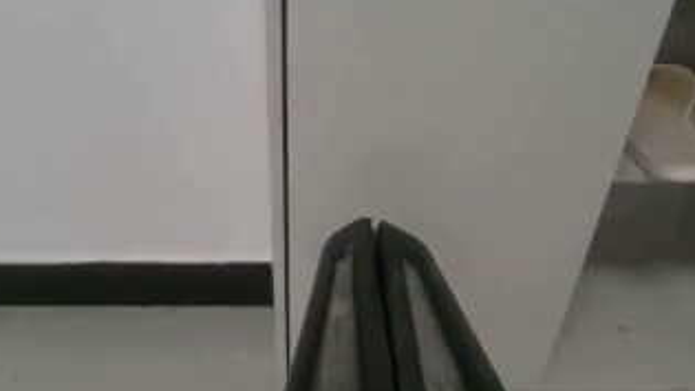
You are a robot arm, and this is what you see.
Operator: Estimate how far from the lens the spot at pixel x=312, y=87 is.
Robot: About 458 mm.
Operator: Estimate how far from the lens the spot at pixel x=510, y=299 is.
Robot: About 593 mm.
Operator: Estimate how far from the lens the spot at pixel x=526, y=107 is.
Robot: About 486 mm.
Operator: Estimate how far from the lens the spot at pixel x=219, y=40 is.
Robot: About 724 mm.
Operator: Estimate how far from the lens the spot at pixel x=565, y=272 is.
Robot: About 580 mm.
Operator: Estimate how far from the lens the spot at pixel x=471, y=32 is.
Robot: About 451 mm.
